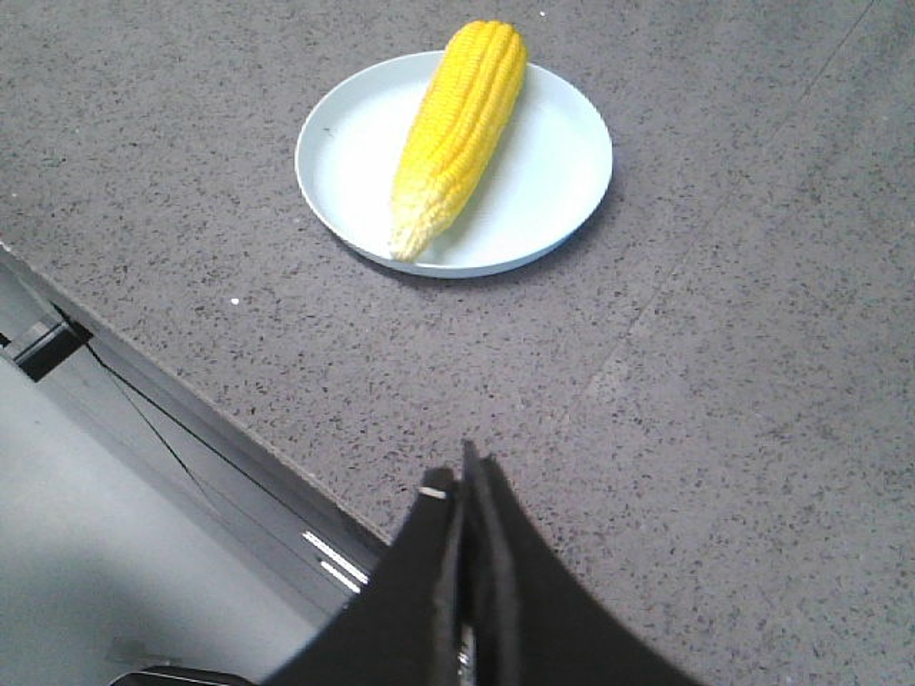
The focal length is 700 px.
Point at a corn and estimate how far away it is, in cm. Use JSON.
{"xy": [468, 103], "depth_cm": 39.0}
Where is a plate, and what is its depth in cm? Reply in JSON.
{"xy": [545, 179], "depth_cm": 42.0}
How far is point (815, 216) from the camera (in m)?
0.406
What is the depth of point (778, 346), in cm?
35.7
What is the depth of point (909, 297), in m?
0.374
